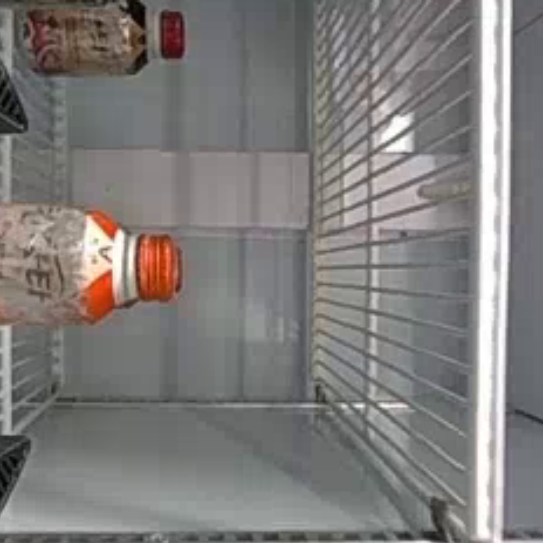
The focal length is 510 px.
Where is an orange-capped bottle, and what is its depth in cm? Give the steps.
Pixel: (38, 263)
Endpoints: (49, 207), (49, 324)
Size in the image = 324 - 207 = 117 px
True size: about 6.2 cm
Depth = focal length * true size / size in the image = 510 * 6.2 / 117 = 27.0 cm
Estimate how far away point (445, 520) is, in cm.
26.5
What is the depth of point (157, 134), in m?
0.57
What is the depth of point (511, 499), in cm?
32.0
